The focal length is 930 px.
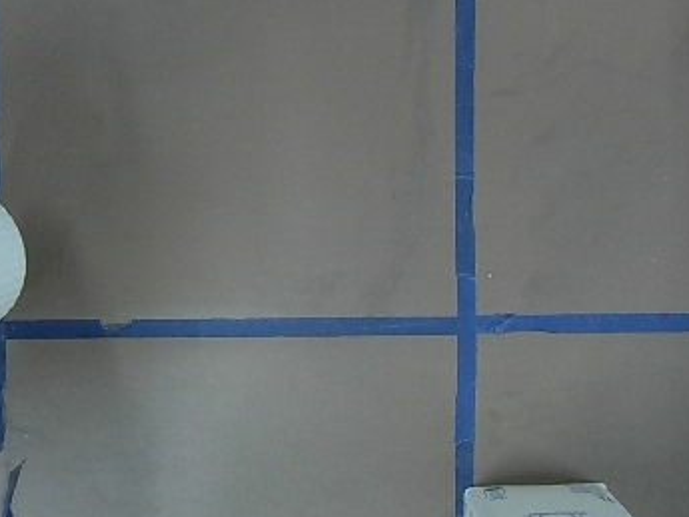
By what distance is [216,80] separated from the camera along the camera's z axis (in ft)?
1.572

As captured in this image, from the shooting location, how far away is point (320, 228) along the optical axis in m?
0.483

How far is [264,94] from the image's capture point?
0.479m

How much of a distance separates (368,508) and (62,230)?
0.216m

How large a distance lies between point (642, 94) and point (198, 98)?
227mm

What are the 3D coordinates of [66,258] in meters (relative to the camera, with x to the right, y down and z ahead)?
(-0.144, 0.000, 0.486)

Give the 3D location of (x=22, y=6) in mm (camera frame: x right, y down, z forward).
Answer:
(-163, -128, 479)

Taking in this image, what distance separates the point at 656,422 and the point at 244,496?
0.222m

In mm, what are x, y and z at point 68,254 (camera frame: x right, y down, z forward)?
(-143, -2, 486)

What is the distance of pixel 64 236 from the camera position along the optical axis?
0.485 meters

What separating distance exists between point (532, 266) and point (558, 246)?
0.056ft

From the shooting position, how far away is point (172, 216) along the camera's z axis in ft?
1.587

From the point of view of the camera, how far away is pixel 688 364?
48.4 cm

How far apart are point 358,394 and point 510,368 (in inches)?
3.19

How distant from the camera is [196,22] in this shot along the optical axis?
18.80 inches

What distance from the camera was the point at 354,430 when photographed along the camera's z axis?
0.489 metres

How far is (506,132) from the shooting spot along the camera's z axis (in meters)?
0.478

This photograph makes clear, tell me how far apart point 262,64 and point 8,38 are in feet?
0.425
